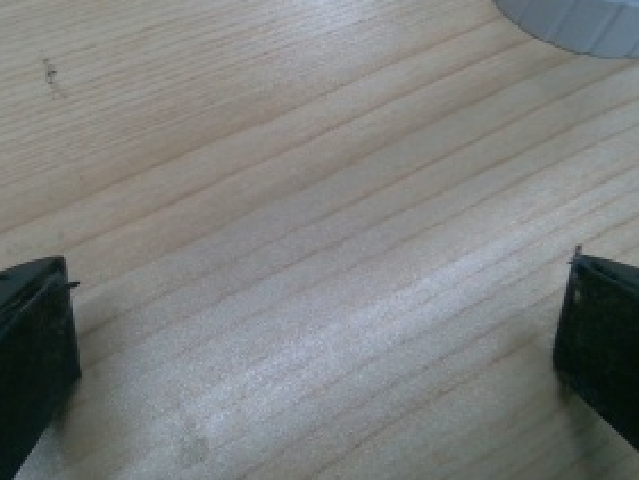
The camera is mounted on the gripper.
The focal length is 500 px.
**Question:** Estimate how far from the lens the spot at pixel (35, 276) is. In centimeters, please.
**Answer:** 7.0 cm

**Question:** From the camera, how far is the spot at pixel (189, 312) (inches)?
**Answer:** 3.8 in

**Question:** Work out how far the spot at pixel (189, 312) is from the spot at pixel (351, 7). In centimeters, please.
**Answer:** 9.8 cm

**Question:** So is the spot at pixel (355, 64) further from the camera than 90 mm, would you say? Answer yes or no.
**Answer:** yes

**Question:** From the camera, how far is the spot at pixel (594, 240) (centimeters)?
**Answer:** 11.3 cm

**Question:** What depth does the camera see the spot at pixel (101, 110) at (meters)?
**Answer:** 0.117 m

